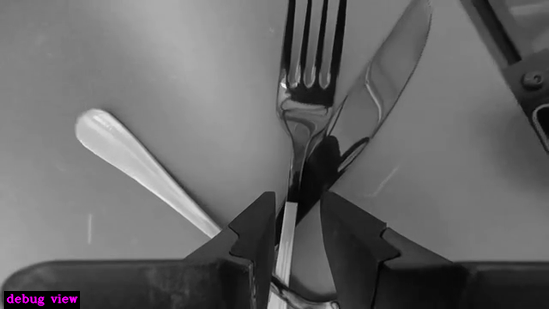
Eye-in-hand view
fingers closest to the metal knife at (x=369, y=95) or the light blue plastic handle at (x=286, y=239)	The light blue plastic handle.
